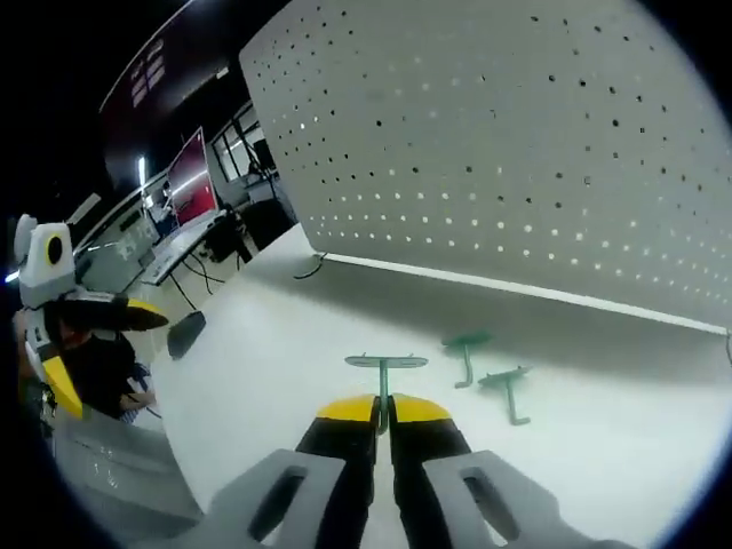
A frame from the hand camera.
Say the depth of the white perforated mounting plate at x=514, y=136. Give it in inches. 5.5
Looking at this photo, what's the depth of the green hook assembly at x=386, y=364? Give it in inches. 5.4
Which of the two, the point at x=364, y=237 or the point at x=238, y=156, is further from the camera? point at x=238, y=156
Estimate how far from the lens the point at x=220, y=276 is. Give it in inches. 98.5
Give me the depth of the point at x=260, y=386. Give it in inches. 8.6
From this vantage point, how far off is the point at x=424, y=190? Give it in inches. 8.6
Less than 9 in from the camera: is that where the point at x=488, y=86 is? yes
